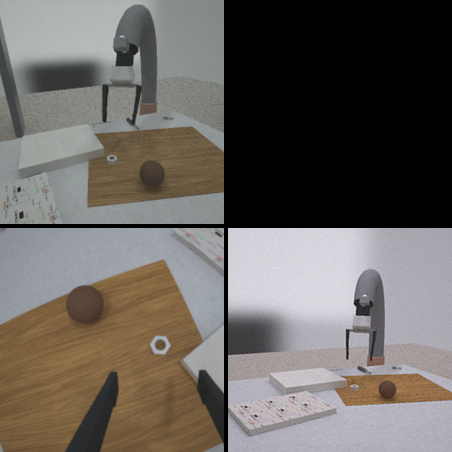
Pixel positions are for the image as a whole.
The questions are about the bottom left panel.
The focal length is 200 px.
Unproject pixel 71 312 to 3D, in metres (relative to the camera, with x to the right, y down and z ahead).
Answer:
(-0.057, -0.038, 0.271)

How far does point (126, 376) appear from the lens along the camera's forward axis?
0.29 m

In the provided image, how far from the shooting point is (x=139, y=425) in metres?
0.27

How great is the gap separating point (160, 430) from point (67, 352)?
0.18 m

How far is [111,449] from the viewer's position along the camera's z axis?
10.61 inches

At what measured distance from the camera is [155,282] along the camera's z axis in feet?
1.01

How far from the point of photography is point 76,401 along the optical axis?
0.29 meters

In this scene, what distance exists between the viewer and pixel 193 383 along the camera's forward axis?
267 mm

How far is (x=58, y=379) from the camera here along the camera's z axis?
0.30 m

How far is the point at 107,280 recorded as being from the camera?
1.062 ft

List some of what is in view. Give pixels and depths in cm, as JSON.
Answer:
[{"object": "nut", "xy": [164, 341], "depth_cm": 27.8}, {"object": "ball", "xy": [85, 304], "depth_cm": 26.2}]

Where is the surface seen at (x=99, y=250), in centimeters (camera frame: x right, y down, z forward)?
(-2.7, -16.3, 34.1)
